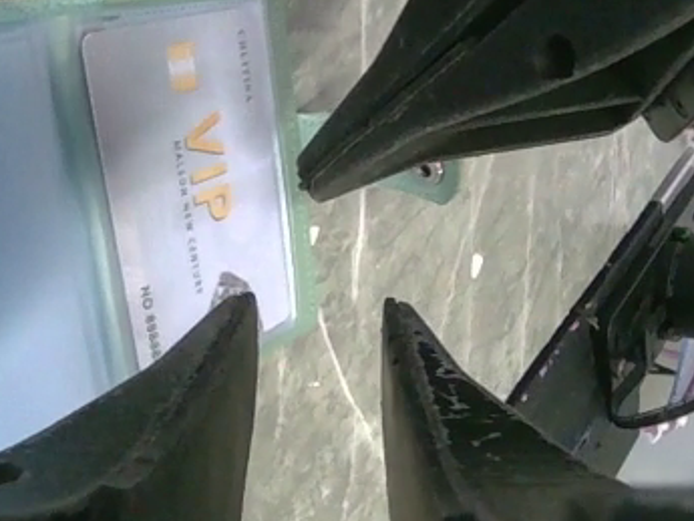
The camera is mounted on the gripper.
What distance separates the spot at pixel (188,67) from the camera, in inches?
8.0 inches
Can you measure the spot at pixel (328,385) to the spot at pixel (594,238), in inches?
8.6 inches
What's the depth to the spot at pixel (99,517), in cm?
6.1 centimetres
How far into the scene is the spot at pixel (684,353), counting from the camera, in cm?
55.0 centimetres
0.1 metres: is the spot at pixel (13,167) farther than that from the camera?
yes
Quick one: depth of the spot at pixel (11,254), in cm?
17.7 centimetres
